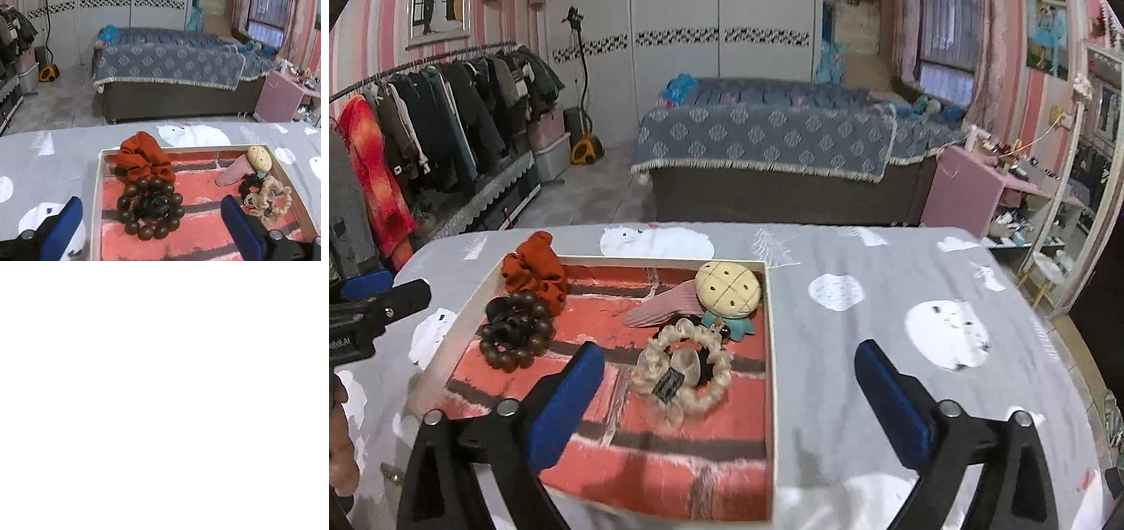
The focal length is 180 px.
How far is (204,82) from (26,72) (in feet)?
7.80

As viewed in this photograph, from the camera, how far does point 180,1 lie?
2760mm

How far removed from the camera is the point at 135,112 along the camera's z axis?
1642 millimetres

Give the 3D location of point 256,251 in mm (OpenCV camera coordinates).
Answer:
(44, 52, 59)

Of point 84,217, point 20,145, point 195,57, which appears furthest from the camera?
point 195,57

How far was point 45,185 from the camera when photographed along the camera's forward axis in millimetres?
252

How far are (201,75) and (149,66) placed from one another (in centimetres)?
47.8

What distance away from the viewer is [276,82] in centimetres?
159.0

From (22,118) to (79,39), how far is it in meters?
1.86

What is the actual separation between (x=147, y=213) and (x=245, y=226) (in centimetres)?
16.3

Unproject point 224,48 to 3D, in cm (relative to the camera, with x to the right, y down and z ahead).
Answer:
(82.0, -104.5, 207.0)

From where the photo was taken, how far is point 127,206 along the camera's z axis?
23.3 cm

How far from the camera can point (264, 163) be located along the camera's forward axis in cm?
29.6

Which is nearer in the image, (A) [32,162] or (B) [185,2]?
(A) [32,162]

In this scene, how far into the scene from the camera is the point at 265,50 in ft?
7.72

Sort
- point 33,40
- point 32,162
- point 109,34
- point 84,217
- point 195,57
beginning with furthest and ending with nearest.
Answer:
point 109,34, point 33,40, point 195,57, point 32,162, point 84,217

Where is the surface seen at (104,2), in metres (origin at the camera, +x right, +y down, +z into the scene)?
(-0.919, -2.237, 2.489)

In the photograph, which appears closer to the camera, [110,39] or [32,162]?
[32,162]

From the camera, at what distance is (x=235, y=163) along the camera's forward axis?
12.37 inches

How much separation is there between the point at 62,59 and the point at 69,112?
174.8 cm

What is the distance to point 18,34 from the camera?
140.4cm
